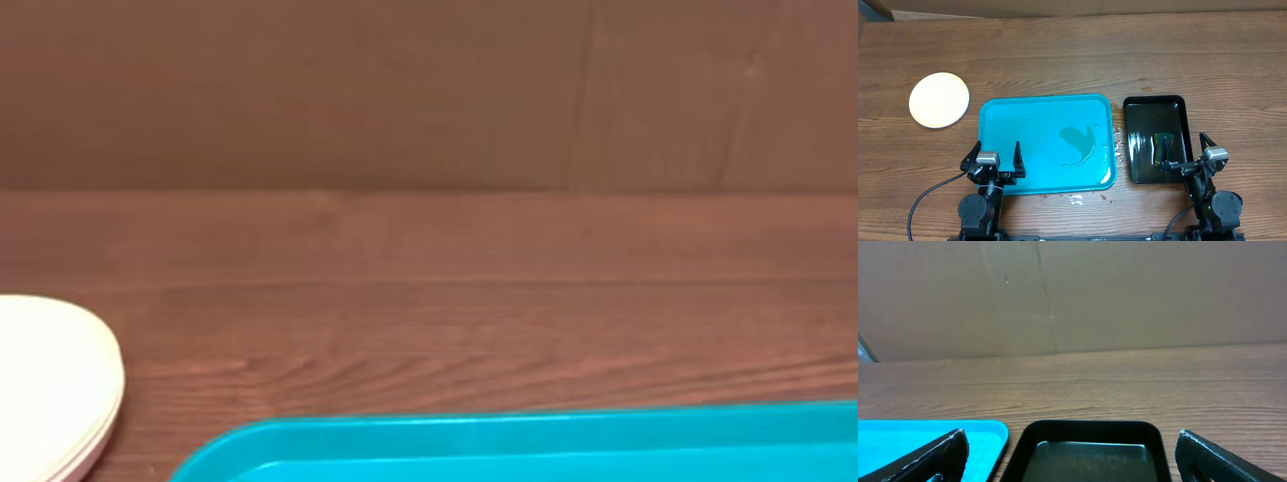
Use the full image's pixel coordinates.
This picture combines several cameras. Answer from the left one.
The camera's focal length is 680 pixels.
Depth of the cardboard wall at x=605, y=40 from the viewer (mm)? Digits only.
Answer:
567
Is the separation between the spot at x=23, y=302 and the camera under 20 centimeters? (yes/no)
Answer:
no
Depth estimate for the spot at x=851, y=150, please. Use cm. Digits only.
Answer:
62.4
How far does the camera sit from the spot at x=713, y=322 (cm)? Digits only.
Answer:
43.8
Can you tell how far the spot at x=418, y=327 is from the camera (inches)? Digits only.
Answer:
16.9
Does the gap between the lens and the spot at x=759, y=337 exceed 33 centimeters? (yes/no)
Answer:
yes
